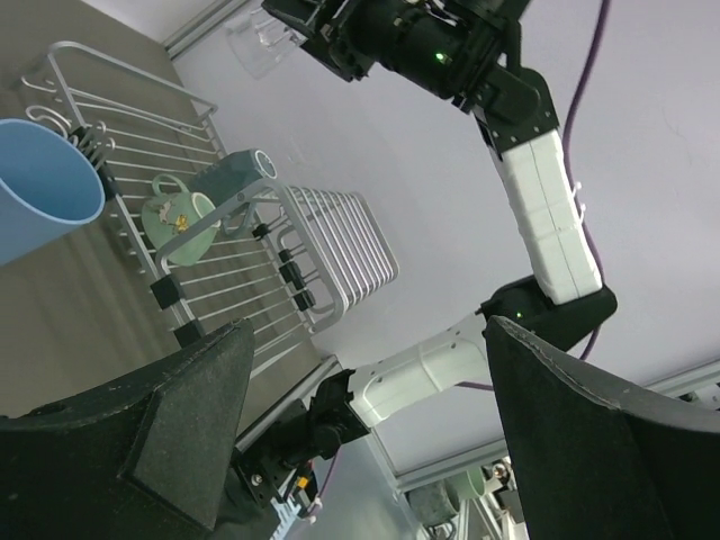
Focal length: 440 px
Measured against the blue tumbler at pixel x=51, y=186 and the teal-green mug at pixel x=169, y=214, the gripper tips sit closer to the blue tumbler.
